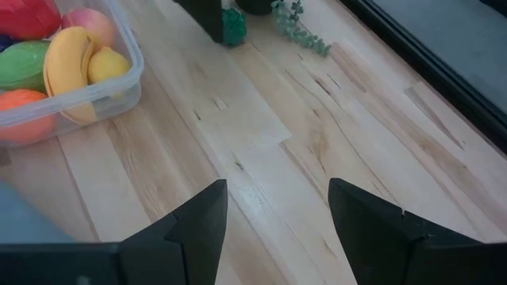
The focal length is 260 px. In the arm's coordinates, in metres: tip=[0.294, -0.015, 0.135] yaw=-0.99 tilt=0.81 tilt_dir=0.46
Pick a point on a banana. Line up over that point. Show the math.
Banana: at (71, 47)
Where the gripper would land: (245, 231)
Error right in the picture ≈ -0.174 m
Error up in the picture ≈ 0.157 m
Picture right, in the arm's axes = (cos(yaw), sin(yaw)) = (cos(-0.99), sin(-0.99)) = (0.549, -0.836)
Picture up, in the arm's axes = (-sin(yaw), cos(yaw)) = (0.836, 0.549)
Move = error right · picture right + error up · picture up = -0.174 · (0.549, -0.836) + 0.157 · (0.836, 0.549) = (0.036, 0.232) m
Goal = tip + move = (0.294, -0.015) + (0.036, 0.232) = (0.330, 0.217) m
Length of the move = √(0.036² + 0.232²) = 0.235 m
Already lined up (within 0.02 m)? 0.235 ≥ 0.02, so no
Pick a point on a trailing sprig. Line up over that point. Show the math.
Trailing sprig: at (289, 28)
Where the gripper would land: (245, 231)
Error right in the picture ≈ 0.059 m
Error up in the picture ≈ 0.274 m
Picture right, in the arm's axes = (cos(yaw), sin(yaw)) = (cos(-0.99), sin(-0.99)) = (0.549, -0.836)
Picture up, in the arm's axes = (-sin(yaw), cos(yaw)) = (0.836, 0.549)
Move = error right · picture right + error up · picture up = 0.059 · (0.549, -0.836) + 0.274 · (0.836, 0.549) = (0.261, 0.101) m
Goal = tip + move = (0.294, -0.015) + (0.261, 0.101) = (0.555, 0.086) m
Length of the move = √(0.261² + 0.101²) = 0.280 m
Already lined up (within 0.02 m)? 0.280 ≥ 0.02, so no
